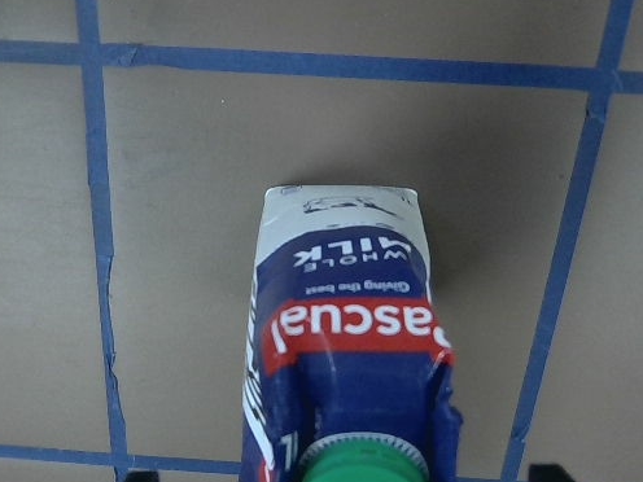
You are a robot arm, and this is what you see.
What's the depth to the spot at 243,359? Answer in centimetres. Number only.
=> 33.7
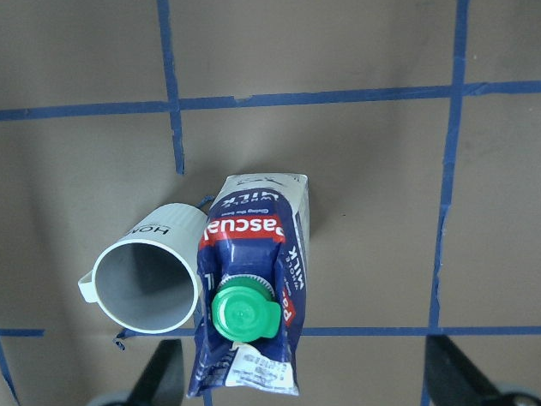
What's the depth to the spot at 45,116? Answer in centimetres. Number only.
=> 36.7
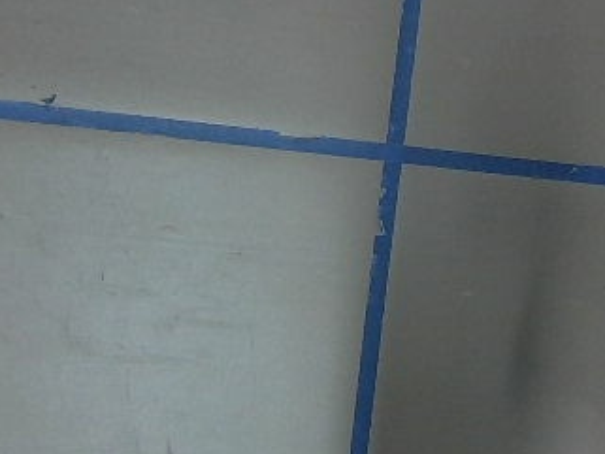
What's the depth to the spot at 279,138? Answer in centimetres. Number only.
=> 48.0
